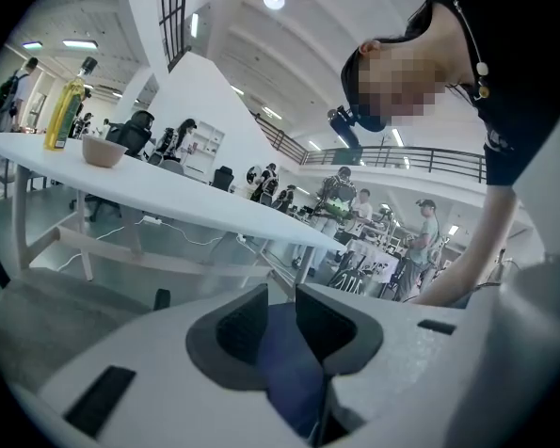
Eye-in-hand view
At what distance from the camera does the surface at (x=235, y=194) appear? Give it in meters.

3.32

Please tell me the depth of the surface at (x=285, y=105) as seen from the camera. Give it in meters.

4.64

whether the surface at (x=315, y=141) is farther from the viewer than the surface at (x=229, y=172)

Yes

